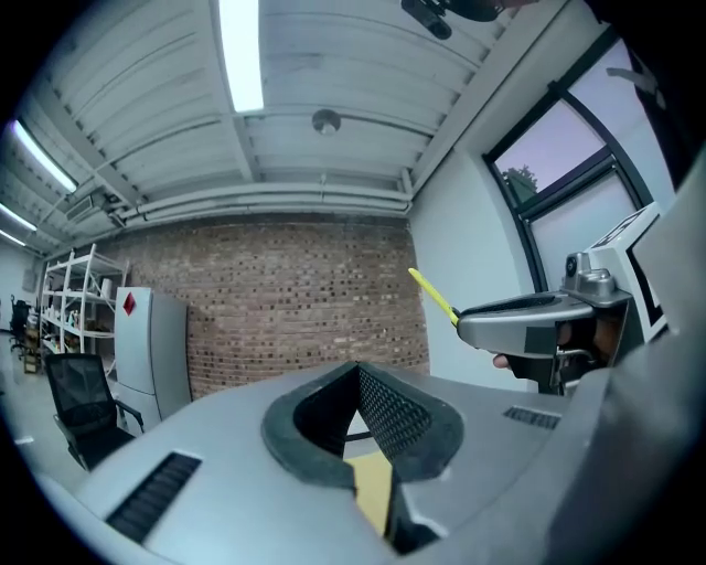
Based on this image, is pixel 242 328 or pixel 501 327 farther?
pixel 242 328

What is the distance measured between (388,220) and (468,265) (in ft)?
3.796

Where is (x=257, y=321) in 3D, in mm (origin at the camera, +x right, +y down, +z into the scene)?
(-943, 397, 1432)

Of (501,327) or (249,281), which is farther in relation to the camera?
(249,281)

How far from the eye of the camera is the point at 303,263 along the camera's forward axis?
5.470 feet

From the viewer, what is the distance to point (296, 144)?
1260 millimetres

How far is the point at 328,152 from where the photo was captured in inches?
55.58

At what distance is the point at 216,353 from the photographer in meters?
1.257

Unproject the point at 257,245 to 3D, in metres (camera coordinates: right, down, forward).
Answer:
(-1.046, -0.370, 1.596)

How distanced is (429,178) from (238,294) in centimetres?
235.3

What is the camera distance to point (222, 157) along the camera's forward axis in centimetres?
117.2

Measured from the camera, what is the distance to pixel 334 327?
1589 millimetres

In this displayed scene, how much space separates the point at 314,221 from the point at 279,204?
0.427 m

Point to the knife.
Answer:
(431,295)

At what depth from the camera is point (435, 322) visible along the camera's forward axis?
1653mm

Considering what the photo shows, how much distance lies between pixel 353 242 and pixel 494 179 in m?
1.516

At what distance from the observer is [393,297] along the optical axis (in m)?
1.795

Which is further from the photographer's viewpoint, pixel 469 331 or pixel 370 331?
pixel 370 331
